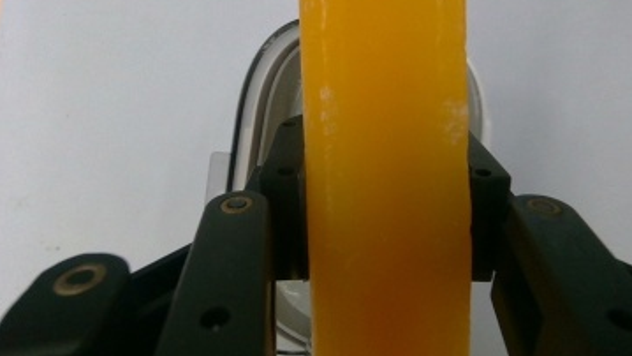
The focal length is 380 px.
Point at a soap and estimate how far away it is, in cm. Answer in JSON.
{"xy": [381, 9], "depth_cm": 7.2}
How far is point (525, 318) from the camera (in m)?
0.070
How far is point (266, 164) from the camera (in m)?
0.088
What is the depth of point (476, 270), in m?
0.086
